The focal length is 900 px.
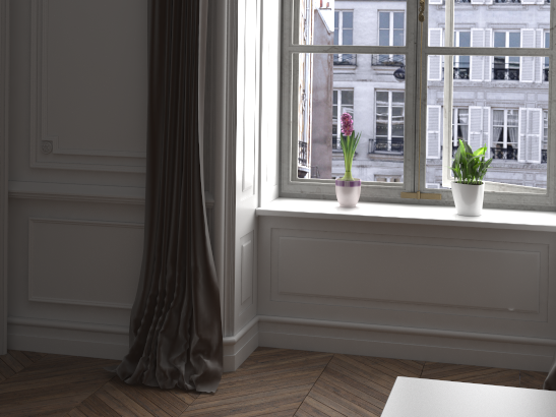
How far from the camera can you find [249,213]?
440 centimetres

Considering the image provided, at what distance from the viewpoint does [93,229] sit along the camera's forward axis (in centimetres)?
441

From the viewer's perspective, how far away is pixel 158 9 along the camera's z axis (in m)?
4.06

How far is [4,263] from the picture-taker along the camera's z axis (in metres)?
4.45

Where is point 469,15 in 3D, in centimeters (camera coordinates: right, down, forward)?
(157, -157, 718)

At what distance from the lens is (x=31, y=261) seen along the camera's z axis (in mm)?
4519

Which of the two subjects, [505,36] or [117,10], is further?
[505,36]

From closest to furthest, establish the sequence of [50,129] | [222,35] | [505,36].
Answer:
1. [222,35]
2. [50,129]
3. [505,36]

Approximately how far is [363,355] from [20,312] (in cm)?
168

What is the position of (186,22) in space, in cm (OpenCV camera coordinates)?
(-42, -84, 405)

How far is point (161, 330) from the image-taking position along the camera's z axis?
4.16 metres

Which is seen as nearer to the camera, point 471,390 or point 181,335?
point 471,390

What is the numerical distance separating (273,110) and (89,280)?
1226 mm

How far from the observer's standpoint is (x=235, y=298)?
4.28 meters

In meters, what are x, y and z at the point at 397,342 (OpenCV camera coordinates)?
(0.58, 0.64, 4.44)

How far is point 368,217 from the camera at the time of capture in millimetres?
4337

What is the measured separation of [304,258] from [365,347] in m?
0.51

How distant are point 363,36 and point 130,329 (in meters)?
3.90

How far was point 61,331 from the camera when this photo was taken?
4.52 m

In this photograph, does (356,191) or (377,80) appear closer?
(356,191)

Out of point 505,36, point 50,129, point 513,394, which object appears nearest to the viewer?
point 513,394

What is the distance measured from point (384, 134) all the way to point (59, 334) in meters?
3.74

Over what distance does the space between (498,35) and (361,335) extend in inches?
142
